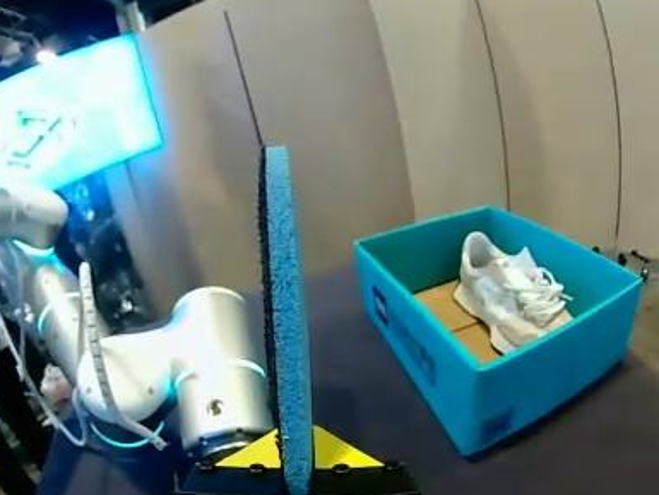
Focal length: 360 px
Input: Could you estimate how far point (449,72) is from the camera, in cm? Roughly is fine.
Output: 168 cm.
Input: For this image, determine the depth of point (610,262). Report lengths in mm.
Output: Looks like 391 mm.
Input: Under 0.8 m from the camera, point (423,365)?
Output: yes
